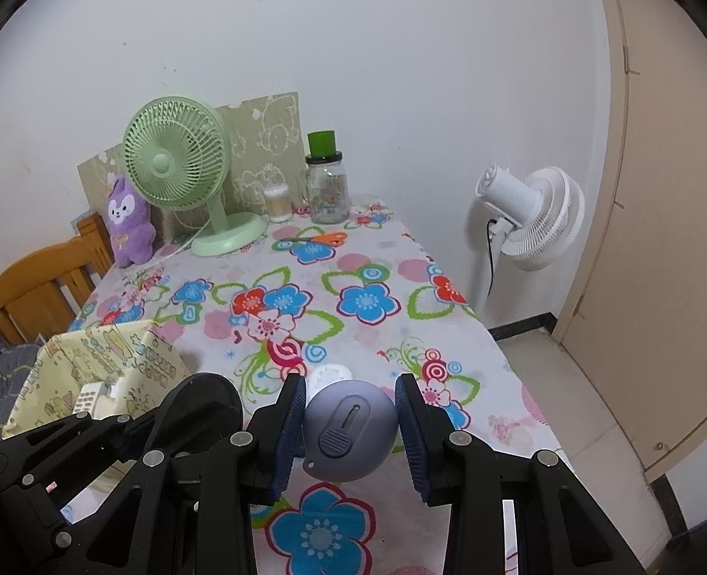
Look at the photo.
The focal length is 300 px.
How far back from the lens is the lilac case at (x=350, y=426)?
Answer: 10.5 cm
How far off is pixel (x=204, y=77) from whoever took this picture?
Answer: 46.9 cm
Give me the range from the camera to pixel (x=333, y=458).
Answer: 10.0 cm
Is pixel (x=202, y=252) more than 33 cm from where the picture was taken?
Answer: yes
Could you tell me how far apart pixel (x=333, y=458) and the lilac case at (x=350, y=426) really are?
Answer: 1.5 cm
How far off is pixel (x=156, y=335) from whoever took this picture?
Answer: 23.1 cm
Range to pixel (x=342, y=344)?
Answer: 32.9 cm
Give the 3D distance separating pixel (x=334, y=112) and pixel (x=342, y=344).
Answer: 53.3 cm
